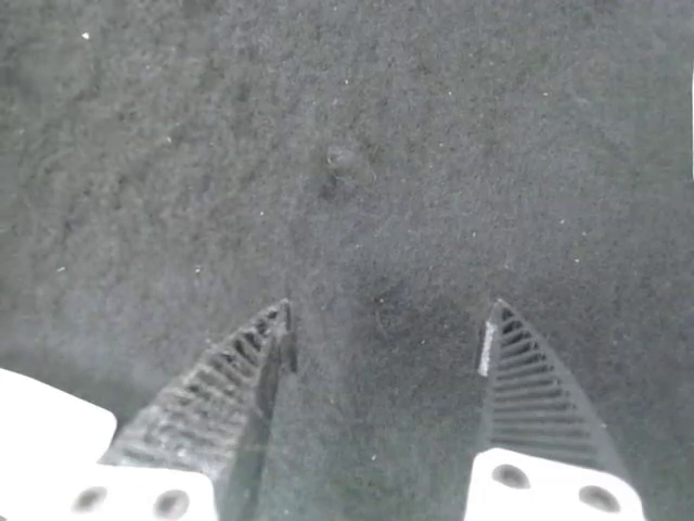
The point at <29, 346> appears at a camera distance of 15.4cm.
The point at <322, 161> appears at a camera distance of 15.2cm.
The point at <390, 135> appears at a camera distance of 15.1cm.
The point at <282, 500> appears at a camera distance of 14.6cm.
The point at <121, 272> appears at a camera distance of 15.4cm.
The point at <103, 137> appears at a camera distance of 15.7cm.
